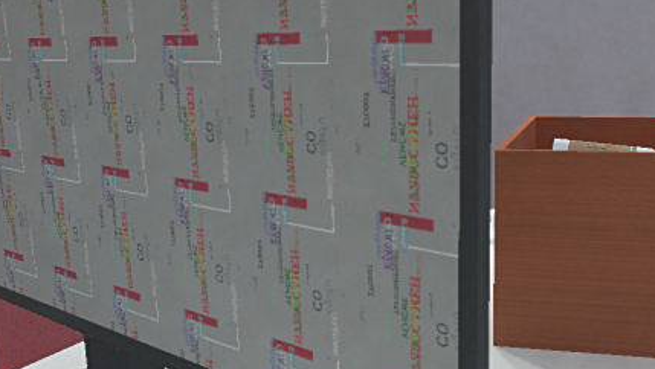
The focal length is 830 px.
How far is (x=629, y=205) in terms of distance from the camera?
2.100ft

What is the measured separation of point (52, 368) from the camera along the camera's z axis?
2.285ft

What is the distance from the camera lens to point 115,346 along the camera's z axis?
20.61 inches

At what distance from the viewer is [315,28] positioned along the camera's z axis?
0.356 m

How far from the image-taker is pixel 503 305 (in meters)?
0.688

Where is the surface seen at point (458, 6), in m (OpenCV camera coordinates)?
(0.048, -0.064, 0.301)

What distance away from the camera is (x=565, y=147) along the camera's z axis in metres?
0.816

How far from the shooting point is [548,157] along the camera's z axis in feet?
2.150

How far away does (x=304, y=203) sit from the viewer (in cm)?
37.7

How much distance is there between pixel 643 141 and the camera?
0.904 metres
